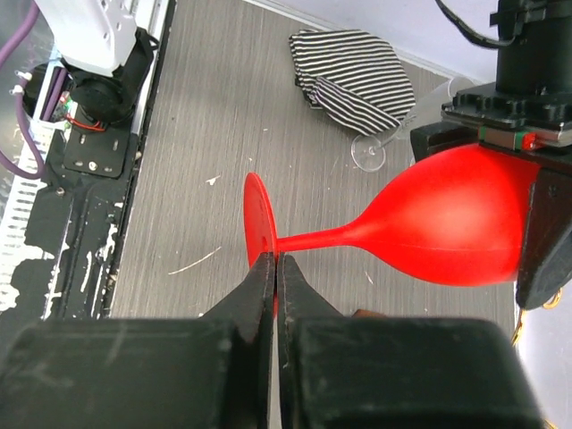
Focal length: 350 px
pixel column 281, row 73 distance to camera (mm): 581
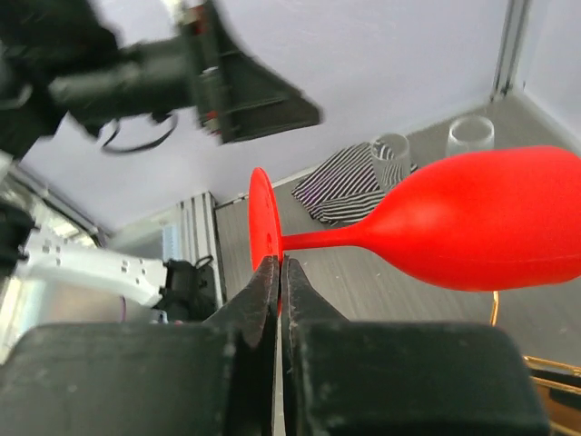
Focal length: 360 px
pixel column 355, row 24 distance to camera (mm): 644
